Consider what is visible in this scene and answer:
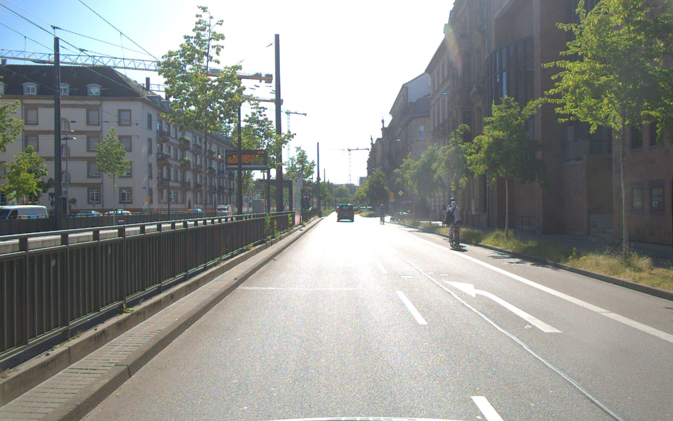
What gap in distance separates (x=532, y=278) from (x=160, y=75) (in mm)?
9620

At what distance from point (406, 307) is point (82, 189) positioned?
71.7m

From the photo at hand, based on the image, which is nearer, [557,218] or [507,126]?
[507,126]

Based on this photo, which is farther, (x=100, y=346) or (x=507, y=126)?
(x=507, y=126)

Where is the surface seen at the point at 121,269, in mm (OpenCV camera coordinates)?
(-2518, 678, 6456)

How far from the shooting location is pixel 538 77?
28649mm

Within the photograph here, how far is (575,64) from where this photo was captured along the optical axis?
46.1 feet

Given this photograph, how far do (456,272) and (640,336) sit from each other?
6.65m

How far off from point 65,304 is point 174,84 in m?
9.06

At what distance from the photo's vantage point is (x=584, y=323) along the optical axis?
790 centimetres

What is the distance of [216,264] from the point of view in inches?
468

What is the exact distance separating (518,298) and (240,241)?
288 inches

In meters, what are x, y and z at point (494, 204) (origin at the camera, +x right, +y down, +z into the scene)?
(10.09, -0.16, 37.48)

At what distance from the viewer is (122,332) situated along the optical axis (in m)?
6.11

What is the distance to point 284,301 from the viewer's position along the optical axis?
30.1ft

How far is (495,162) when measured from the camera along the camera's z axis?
77.6 ft

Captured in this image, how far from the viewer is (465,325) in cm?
750

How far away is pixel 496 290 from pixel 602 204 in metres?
14.4

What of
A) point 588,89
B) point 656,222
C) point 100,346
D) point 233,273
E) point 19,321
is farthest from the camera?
point 656,222

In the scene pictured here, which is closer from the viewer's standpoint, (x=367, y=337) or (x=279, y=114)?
(x=367, y=337)

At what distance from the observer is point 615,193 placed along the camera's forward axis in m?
20.7

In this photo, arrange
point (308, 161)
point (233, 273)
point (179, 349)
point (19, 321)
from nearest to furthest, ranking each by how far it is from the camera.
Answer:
point (19, 321)
point (179, 349)
point (233, 273)
point (308, 161)

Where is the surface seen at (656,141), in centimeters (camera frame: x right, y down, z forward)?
(1008, -199, 1815)
